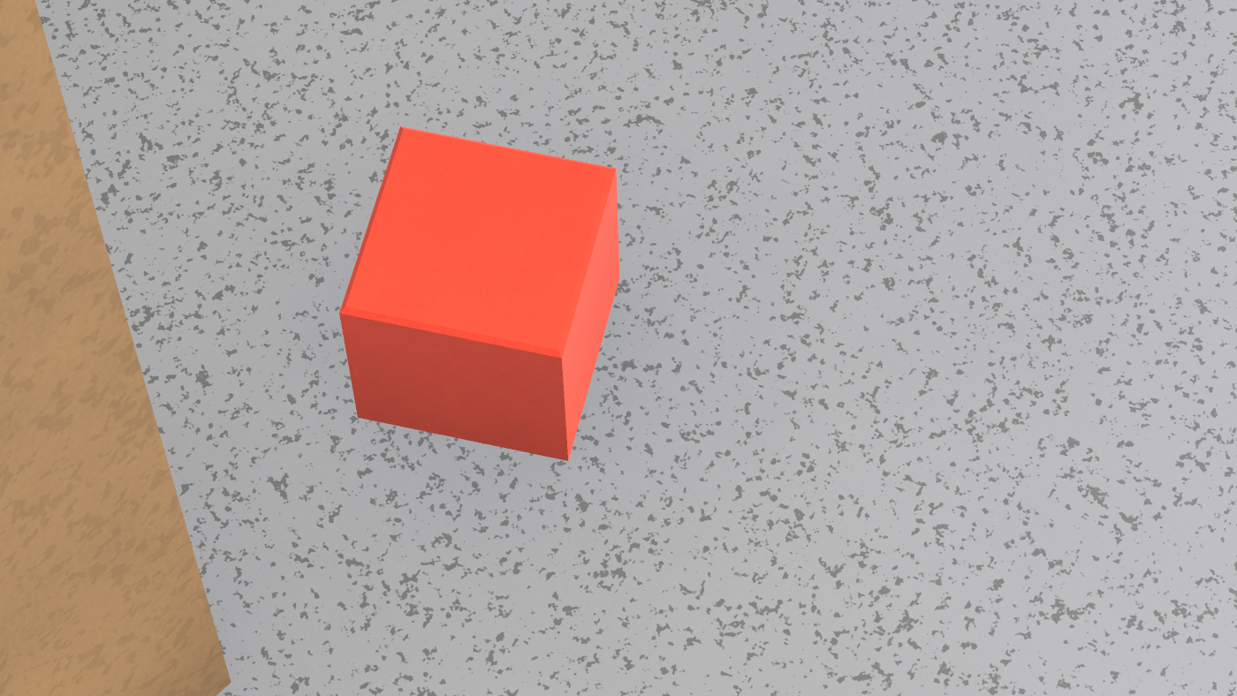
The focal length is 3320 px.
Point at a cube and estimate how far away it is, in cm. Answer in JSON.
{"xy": [482, 292], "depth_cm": 47.6}
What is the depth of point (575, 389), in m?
0.491
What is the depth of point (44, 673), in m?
0.434
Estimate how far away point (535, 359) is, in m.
0.474
